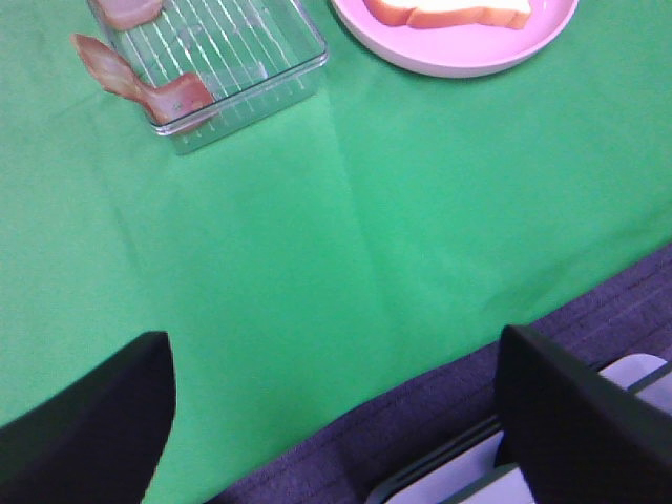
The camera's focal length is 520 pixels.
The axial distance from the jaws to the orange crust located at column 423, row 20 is 34.7cm.
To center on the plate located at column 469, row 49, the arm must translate right.
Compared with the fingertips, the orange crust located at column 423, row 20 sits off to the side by 7.7cm right.
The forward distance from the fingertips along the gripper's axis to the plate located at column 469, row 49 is 34.2cm.
